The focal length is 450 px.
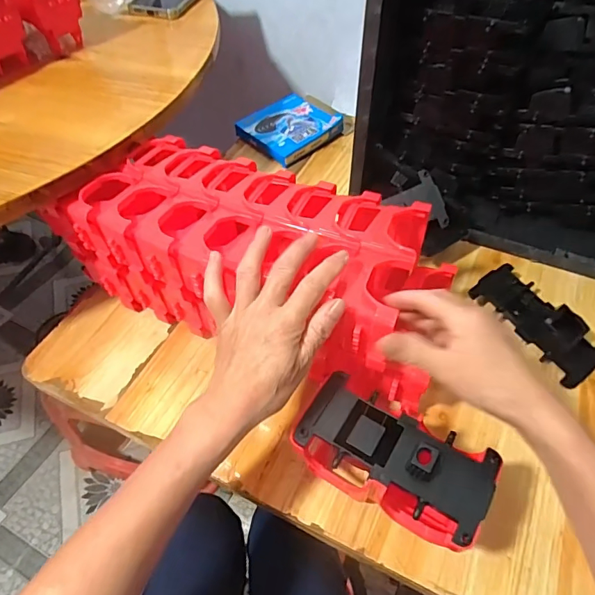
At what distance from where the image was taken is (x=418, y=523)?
0.350m

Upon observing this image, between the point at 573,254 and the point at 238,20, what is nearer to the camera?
the point at 573,254

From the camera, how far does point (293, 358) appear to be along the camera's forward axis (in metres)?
0.335

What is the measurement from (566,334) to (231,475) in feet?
1.231

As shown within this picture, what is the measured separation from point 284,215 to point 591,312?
1.279 feet

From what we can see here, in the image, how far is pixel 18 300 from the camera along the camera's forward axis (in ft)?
3.929

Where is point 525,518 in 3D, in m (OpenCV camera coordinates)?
(0.204, 0.197, 0.402)

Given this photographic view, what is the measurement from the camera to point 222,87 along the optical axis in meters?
0.992

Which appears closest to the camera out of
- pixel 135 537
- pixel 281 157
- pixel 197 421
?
pixel 135 537

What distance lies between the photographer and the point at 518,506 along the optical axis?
1.340ft

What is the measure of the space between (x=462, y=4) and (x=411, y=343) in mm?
401

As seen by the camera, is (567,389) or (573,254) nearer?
(567,389)

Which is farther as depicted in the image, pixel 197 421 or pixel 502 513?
pixel 502 513

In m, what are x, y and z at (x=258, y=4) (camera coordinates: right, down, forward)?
(-0.074, -0.565, 0.867)

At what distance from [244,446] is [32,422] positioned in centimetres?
82.8

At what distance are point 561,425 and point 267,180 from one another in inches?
13.22

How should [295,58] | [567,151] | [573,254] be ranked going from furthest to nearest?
1. [295,58]
2. [573,254]
3. [567,151]

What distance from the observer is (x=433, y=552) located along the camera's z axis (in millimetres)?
387

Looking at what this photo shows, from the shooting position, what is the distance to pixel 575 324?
482 mm

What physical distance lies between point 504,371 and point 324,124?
57.2 centimetres

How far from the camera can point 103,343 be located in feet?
1.732

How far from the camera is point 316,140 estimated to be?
2.422ft

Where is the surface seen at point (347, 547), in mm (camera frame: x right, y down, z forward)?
(44, 217, 391)
